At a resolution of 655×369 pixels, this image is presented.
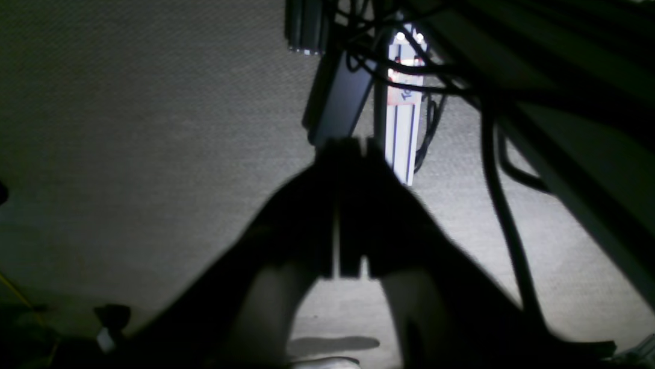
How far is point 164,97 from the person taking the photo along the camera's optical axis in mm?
622

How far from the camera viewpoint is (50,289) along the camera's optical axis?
101.1cm

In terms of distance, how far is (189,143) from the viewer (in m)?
0.682

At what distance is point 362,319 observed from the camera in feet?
3.743

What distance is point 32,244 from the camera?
2.902 ft

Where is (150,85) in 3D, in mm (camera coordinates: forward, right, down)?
(610, -315, -175)

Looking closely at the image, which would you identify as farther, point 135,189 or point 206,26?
point 135,189

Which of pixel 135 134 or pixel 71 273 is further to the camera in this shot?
pixel 71 273

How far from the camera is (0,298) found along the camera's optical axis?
1047 millimetres

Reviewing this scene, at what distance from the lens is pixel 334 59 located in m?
0.549

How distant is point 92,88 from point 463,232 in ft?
2.798

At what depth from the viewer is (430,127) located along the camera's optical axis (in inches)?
25.10

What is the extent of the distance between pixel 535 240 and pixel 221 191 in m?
0.812

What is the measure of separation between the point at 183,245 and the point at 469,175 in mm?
734

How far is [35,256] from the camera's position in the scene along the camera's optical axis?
3.006ft

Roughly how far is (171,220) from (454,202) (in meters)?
0.683

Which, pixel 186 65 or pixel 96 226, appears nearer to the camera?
pixel 186 65

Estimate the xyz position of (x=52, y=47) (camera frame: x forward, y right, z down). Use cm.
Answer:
(57.2, -45.3, -22.5)

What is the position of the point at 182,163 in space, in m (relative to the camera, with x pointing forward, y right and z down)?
(0.715, -0.305, -0.043)

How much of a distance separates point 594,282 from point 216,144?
1156 mm

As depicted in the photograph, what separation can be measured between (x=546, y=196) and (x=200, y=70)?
788 millimetres
